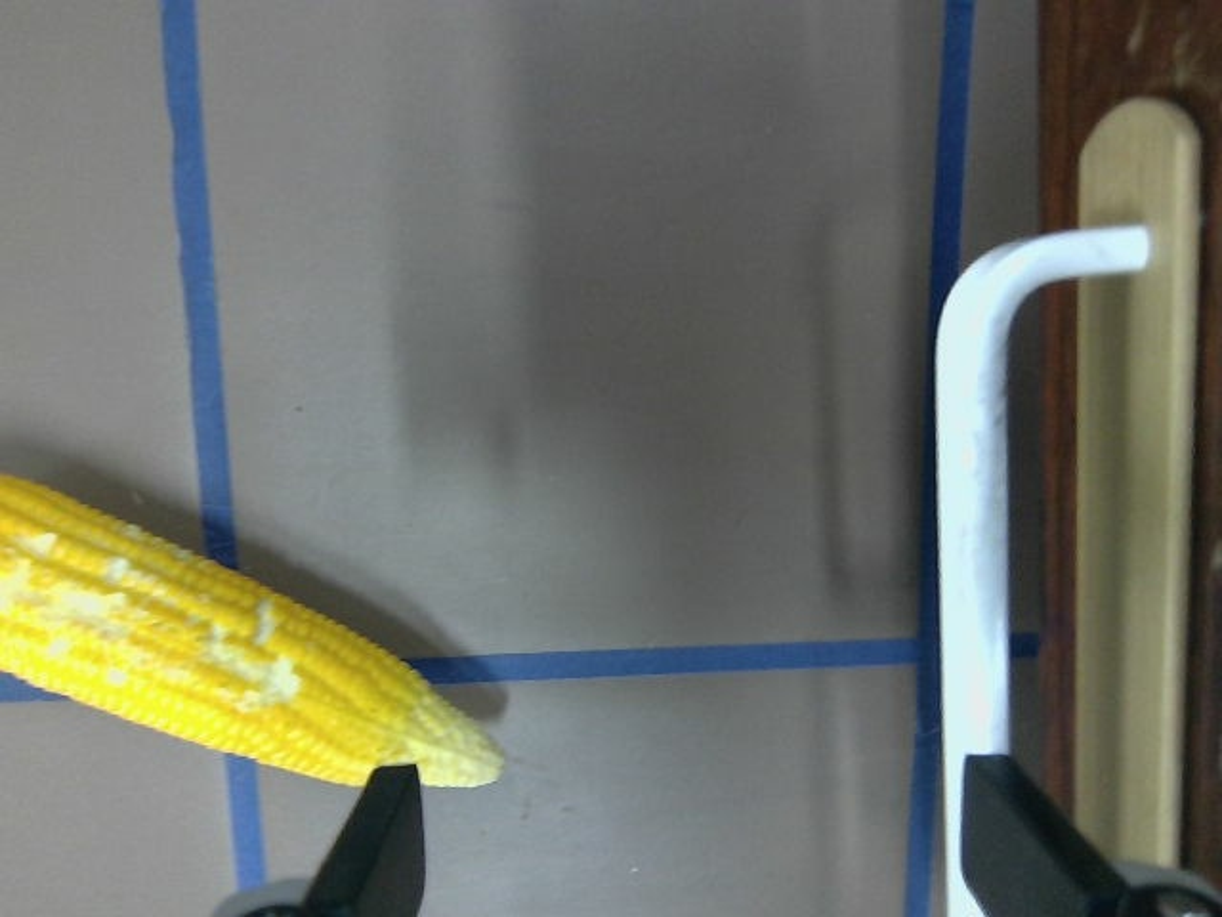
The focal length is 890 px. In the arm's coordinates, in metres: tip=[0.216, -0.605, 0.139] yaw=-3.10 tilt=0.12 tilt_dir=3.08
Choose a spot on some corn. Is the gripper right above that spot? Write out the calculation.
Corn: at (121, 621)
Where the gripper would land: (605, 575)
Error right in the image: about -0.141 m
Error up in the image: about 0.004 m
Image right, in the arm's axes = (cos(yaw), sin(yaw)) = (cos(-3.10), sin(-3.10)) = (-0.999, -0.042)
Image up, in the arm's axes = (-sin(yaw), cos(yaw)) = (0.042, -0.999)
Move = error right * image right + error up * image up = -0.141 * (-0.999, -0.042) + 0.004 * (0.042, -0.999) = (0.141, 0.002) m
Target = tip + move = (0.216, -0.605) + (0.141, 0.002) = (0.357, -0.603) m
Length of the move = sqrt(0.141^2 + 0.002^2) = 0.141 m
Lined up (within 0.02 m)? 0.141 >= 0.02, so no
